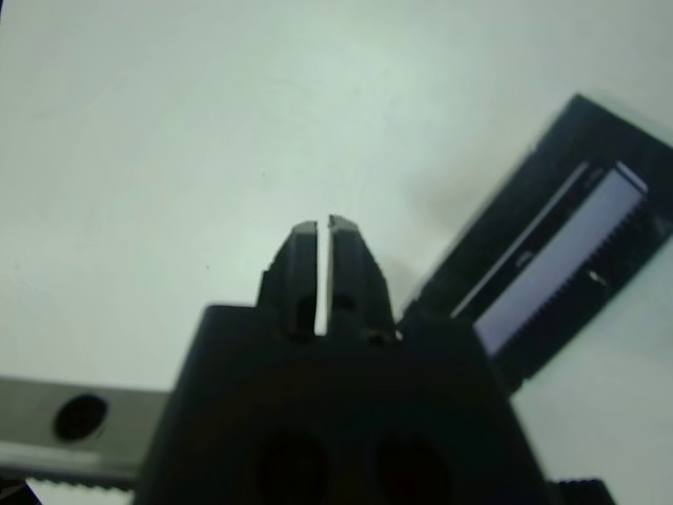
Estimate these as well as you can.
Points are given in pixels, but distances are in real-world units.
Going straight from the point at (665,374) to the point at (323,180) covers 18 centimeters.
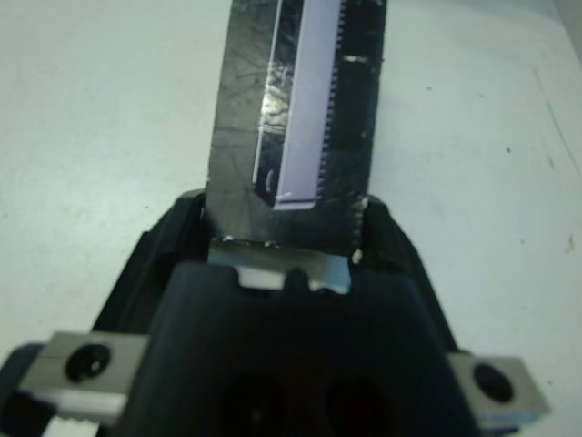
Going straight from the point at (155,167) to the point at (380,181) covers 10 centimeters.
